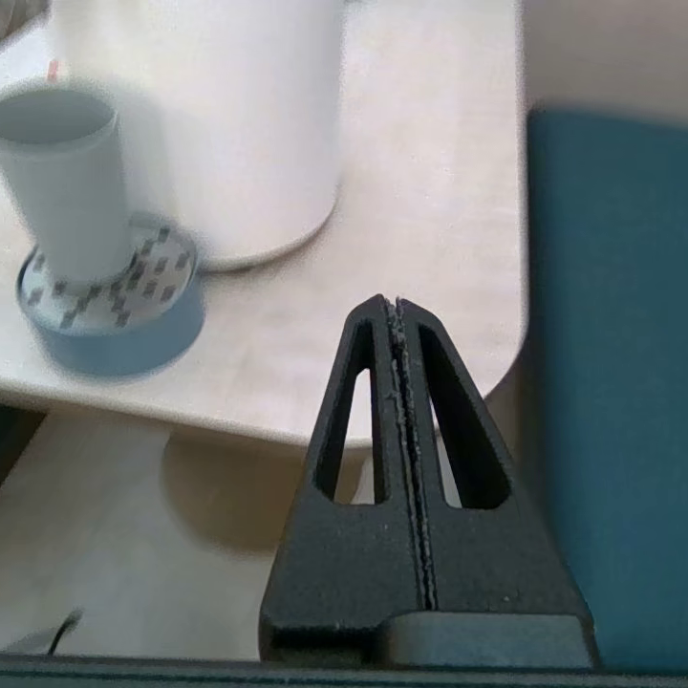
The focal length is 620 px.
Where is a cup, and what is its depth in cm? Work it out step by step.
Position in the image: (49, 122)
Edge pixels: (14, 205), (120, 153)
Apparent size = √((120 − 14)² + (205 − 153)²) = 118 px
True size ≈ 6.7 cm
Distance = focal length × true size ÷ apparent size = 620 × 6.7 ÷ 118 = 35.2 cm
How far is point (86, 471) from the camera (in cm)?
116.9
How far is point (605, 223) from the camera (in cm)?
103.3
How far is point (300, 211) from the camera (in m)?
0.484
